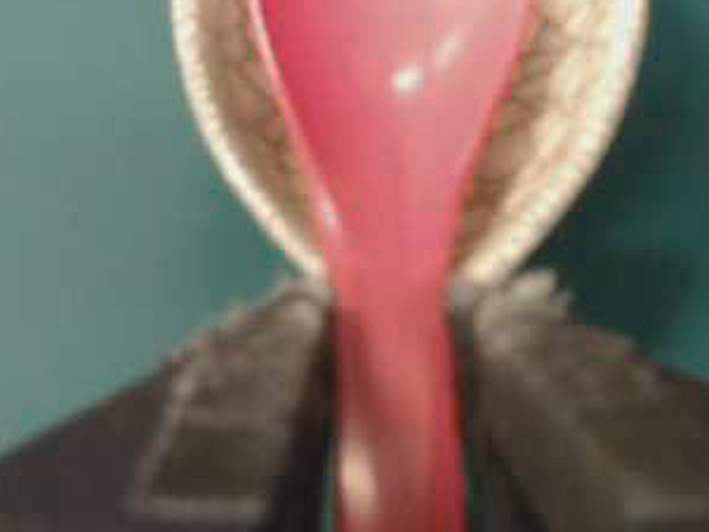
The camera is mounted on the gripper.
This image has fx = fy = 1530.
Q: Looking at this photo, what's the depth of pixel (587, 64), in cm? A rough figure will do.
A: 20 centimetres or so.
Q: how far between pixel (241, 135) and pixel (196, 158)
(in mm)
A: I'd say 29 millimetres.
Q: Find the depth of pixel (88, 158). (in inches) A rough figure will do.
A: About 9 inches from the camera.
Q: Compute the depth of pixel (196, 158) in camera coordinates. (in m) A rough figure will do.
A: Maybe 0.22 metres.
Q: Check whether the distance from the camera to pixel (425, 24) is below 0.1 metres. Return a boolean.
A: false
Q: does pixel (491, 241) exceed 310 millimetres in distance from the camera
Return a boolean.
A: false
